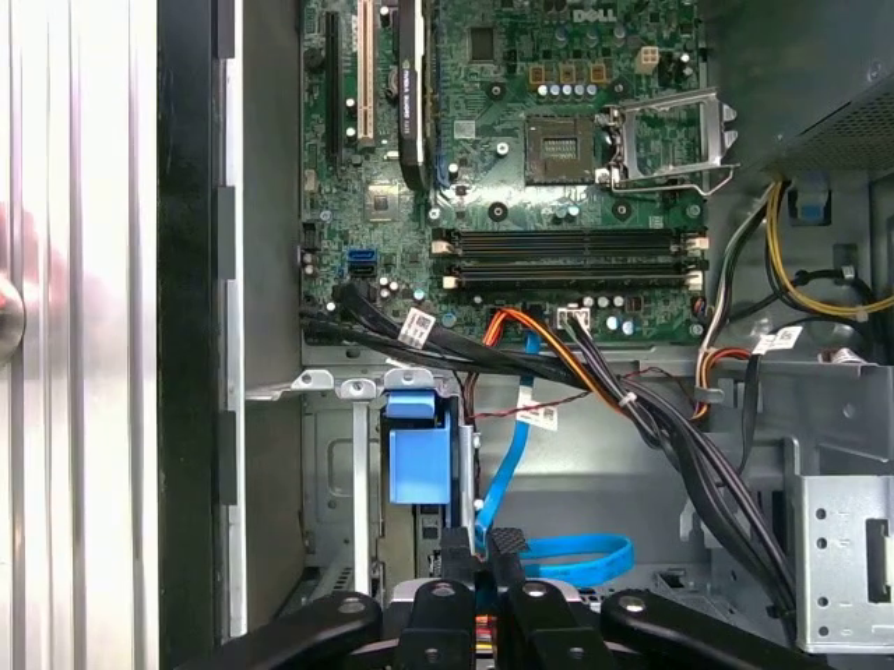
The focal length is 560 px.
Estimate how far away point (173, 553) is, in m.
0.179
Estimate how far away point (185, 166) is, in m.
0.181
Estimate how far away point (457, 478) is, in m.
0.202
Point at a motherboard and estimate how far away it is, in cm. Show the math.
Location: (464, 194)
Edges: (303, 172), (679, 172)
Size in pixels = 679 − 303 = 376 px
Real size ≈ 22.0 cm
Distance = focal length × real size ÷ size in pixels = 560 × 22.0 ÷ 376 = 32.8 cm
